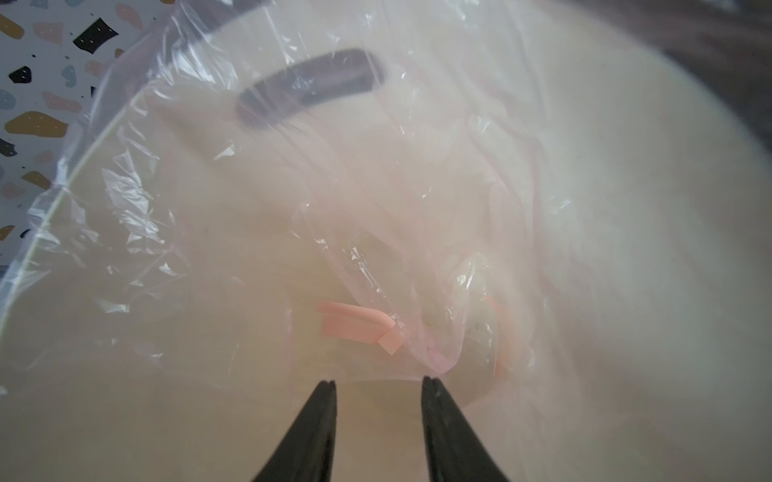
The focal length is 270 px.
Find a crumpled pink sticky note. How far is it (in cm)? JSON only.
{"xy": [354, 328], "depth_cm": 25.6}
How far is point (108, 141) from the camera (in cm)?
12.3
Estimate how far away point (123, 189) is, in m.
0.130
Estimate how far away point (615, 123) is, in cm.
8.1
